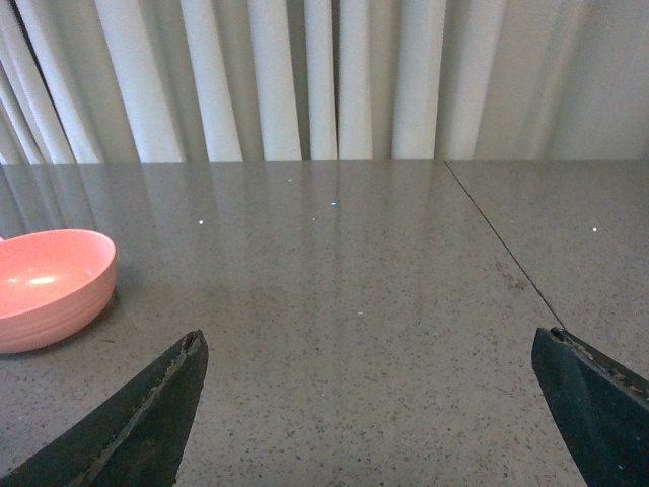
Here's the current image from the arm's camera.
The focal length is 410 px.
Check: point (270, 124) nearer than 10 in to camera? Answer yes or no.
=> no
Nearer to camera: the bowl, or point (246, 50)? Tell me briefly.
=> It's the bowl.
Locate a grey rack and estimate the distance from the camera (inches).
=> I don't see a grey rack.
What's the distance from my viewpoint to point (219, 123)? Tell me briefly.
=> The camera is 27.5 in from point (219, 123).
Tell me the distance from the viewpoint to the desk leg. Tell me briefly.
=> I can't answer that: there isn't a desk leg in the photo.
